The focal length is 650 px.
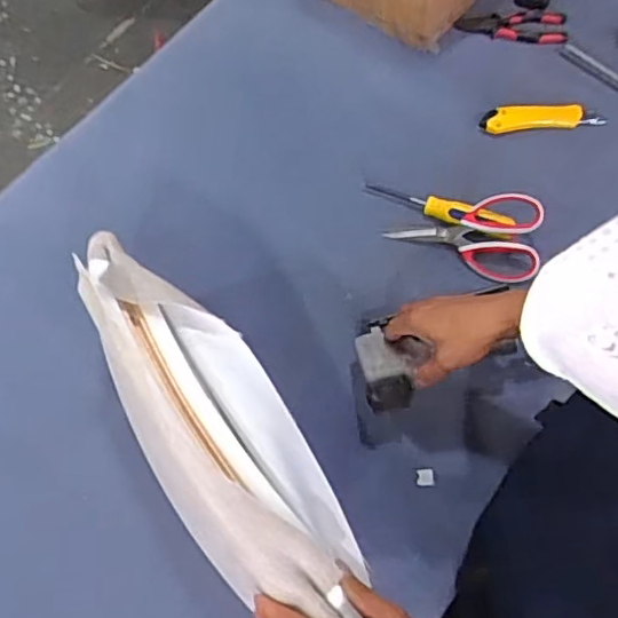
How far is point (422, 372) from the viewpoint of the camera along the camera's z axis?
2.134 feet

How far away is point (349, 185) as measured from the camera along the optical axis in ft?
2.827

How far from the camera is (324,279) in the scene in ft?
2.656

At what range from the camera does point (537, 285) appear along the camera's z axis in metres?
0.771

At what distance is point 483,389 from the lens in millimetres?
754

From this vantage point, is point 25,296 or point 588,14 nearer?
point 25,296

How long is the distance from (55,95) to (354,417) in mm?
1650

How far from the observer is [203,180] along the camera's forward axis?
88.8 centimetres

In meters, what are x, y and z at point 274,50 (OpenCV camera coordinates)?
(-0.051, -0.380, 0.951)

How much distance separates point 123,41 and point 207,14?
3.652 feet

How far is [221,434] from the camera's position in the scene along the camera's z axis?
55.0 cm

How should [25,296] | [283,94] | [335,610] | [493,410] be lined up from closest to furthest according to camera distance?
[335,610] → [493,410] → [25,296] → [283,94]

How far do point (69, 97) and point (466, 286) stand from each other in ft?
5.289

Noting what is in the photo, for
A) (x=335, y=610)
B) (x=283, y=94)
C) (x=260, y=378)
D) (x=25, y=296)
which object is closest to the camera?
(x=335, y=610)

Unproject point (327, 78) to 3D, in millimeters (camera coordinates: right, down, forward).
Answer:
(27, -333, 933)

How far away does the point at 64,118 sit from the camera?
6.377 feet

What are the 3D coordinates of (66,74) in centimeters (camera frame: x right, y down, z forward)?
(-73.8, -71.4, 197.1)

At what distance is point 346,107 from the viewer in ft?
2.971

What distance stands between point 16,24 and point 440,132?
1.767 m

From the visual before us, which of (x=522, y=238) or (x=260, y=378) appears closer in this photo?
(x=260, y=378)

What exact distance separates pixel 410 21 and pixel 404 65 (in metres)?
0.058

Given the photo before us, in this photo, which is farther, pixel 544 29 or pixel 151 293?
pixel 544 29

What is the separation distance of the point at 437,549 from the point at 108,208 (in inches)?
23.18
